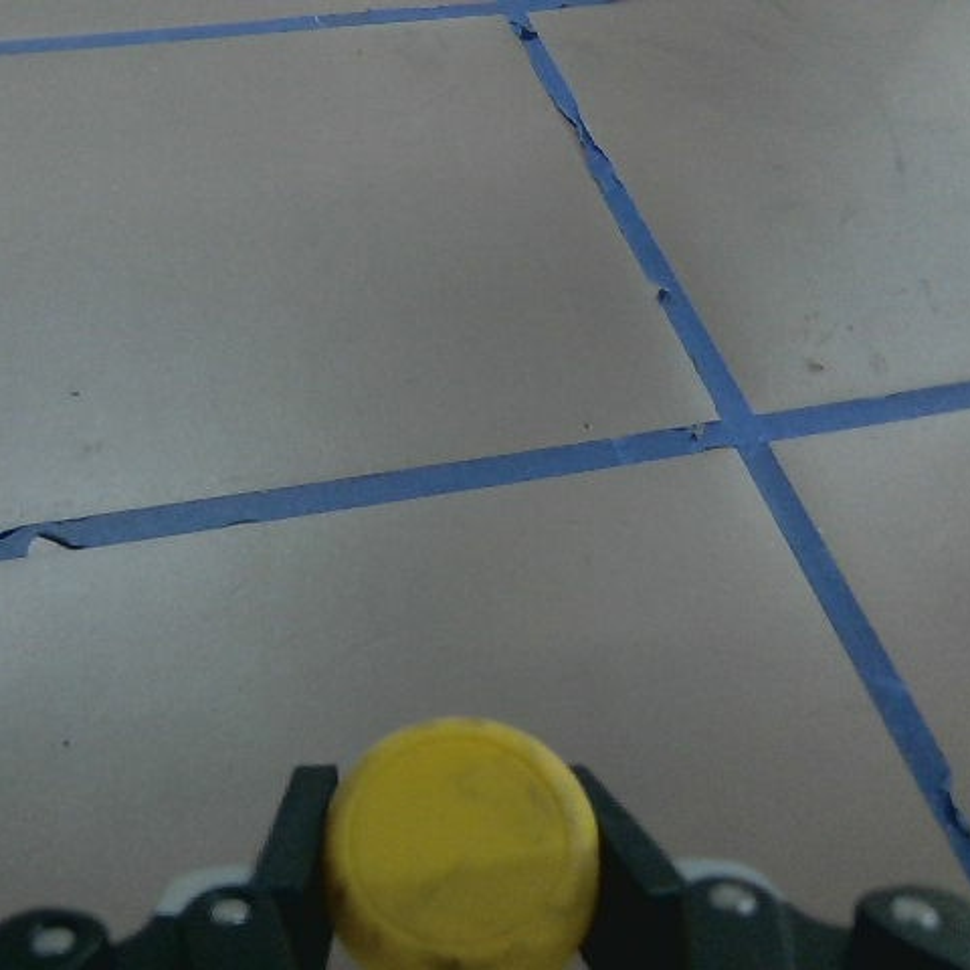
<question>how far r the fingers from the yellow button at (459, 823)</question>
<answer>Around 31 millimetres to the yellow button at (459, 823).</answer>
